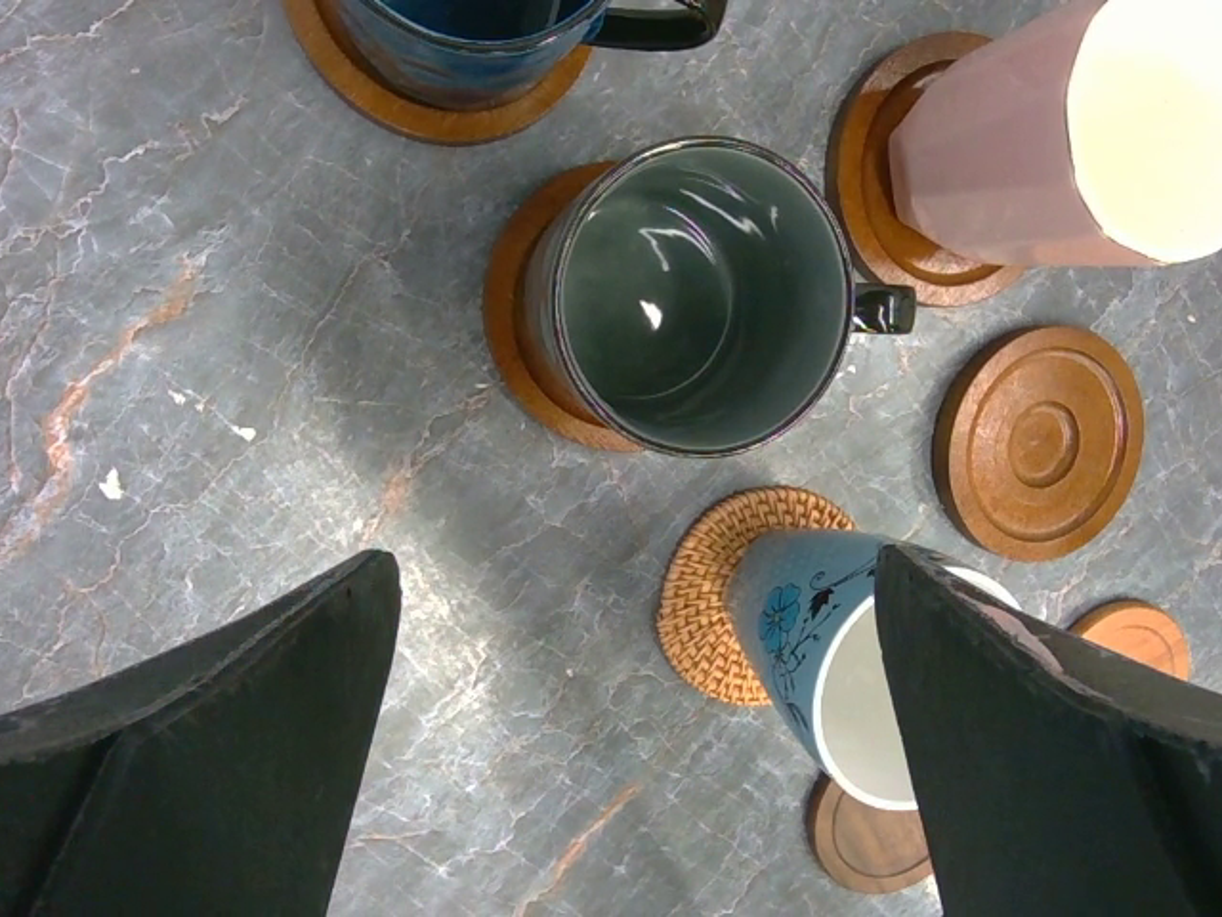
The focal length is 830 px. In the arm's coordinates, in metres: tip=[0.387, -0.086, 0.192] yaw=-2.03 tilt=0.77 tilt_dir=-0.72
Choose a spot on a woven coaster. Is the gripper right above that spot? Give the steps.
Woven coaster: pixel (699, 644)
Where the gripper would land: (525, 443)
Gap right in the picture ≈ 0.072 m
Gap up in the picture ≈ -0.091 m
Picture right, in the arm's axes = (cos(yaw), sin(yaw)) = (cos(-2.03), sin(-2.03)) = (-0.443, -0.896)
Picture up, in the arm's axes = (-sin(yaw), cos(yaw)) = (0.896, -0.443)
Move = gap right * picture right + gap up * picture up = 0.072 * (-0.443, -0.896) + (-0.091) * (0.896, -0.443) = (-0.113, -0.024) m
New position = tip + move = (0.387, -0.086) + (-0.113, -0.024) = (0.274, -0.110) m
Distance to move = sqrt((-0.113)^2 + (-0.024)^2) = 0.116 m
Lined up (within 0.02 m)? 0.116 >= 0.02, so no
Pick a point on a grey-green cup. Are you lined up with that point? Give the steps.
Grey-green cup: pixel (694, 304)
Where the gripper would land: (525, 443)
Gap right in the picture ≈ 0.065 m
Gap up in the picture ≈ 0.052 m
Picture right, in the arm's axes = (cos(yaw), sin(yaw)) = (cos(-2.03), sin(-2.03)) = (-0.443, -0.896)
Picture up, in the arm's axes = (-sin(yaw), cos(yaw)) = (0.896, -0.443)
Move = gap right * picture right + gap up * picture up = 0.065 * (-0.443, -0.896) + 0.052 * (0.896, -0.443) = (0.018, -0.081) m
New position = tip + move = (0.387, -0.086) + (0.018, -0.081) = (0.405, -0.167) m
Distance to move = sqrt(0.018^2 + (-0.081)^2) = 0.083 m
Lined up (within 0.02 m)? 0.083 >= 0.02, so no
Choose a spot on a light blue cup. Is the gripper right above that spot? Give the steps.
Light blue cup: pixel (800, 583)
Where the gripper would land: (525, 443)
Gap right in the picture ≈ 0.082 m
Gap up in the picture ≈ -0.042 m
Picture right, in the arm's axes = (cos(yaw), sin(yaw)) = (cos(-2.03), sin(-2.03)) = (-0.443, -0.896)
Picture up, in the arm's axes = (-sin(yaw), cos(yaw)) = (0.896, -0.443)
Move = gap right * picture right + gap up * picture up = 0.082 * (-0.443, -0.896) + (-0.042) * (0.896, -0.443) = (-0.074, -0.055) m
New position = tip + move = (0.387, -0.086) + (-0.074, -0.055) = (0.313, -0.141) m
Distance to move = sqrt((-0.074)^2 + (-0.055)^2) = 0.092 m
Lined up (within 0.02 m)? 0.092 >= 0.02, so no
